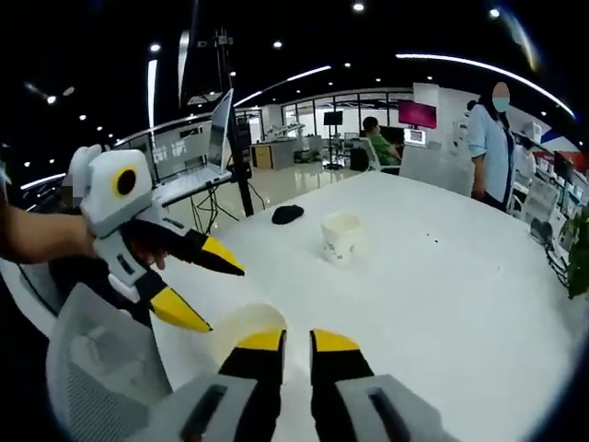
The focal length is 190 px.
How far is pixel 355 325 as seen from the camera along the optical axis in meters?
0.251

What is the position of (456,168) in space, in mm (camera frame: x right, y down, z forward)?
(826, -346, 694)

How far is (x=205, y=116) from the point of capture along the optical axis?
470.9 cm

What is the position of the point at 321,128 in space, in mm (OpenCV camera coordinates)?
(744, -3094, 4955)

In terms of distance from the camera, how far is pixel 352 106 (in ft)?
13.901

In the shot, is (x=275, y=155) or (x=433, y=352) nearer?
(x=433, y=352)

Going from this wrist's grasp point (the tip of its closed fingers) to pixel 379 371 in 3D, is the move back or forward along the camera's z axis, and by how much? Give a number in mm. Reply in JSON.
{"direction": "forward", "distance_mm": 54}

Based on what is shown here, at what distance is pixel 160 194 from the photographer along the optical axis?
0.496 meters

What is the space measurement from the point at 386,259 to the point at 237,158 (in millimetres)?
569

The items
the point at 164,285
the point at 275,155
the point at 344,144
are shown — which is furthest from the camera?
the point at 275,155

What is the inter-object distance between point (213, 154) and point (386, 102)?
5.065m

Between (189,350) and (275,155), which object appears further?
(275,155)

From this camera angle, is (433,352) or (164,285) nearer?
(164,285)

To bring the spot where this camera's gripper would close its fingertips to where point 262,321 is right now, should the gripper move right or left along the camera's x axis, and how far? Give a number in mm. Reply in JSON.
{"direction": "left", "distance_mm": 41}

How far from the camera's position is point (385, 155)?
5.837ft

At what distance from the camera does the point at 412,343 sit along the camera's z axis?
8.03 inches

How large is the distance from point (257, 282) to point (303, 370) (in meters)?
0.190

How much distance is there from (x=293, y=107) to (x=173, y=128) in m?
3.771

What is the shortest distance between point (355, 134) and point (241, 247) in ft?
15.716

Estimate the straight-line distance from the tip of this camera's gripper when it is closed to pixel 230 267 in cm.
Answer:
9.4

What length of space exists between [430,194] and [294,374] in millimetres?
840

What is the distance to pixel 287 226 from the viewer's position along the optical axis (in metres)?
0.532

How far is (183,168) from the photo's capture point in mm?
5009

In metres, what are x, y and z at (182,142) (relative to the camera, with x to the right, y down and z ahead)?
(-3.488, -2.863, 4.697)

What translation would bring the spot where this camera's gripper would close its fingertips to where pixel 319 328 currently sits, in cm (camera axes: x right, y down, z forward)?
(2.3, 7.9, 12.6)

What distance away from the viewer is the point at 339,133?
4.664 metres

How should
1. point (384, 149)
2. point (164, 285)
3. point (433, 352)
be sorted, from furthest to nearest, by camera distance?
1. point (384, 149)
2. point (433, 352)
3. point (164, 285)
